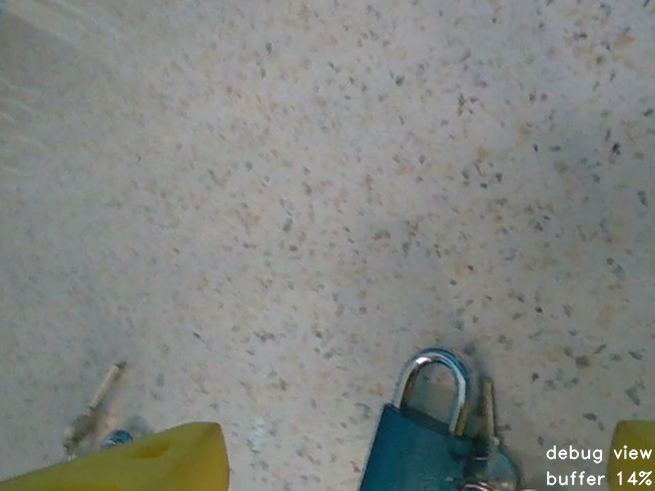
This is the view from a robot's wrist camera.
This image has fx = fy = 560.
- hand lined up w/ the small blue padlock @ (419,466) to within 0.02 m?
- No.
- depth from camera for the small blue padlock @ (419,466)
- 0.129 m.
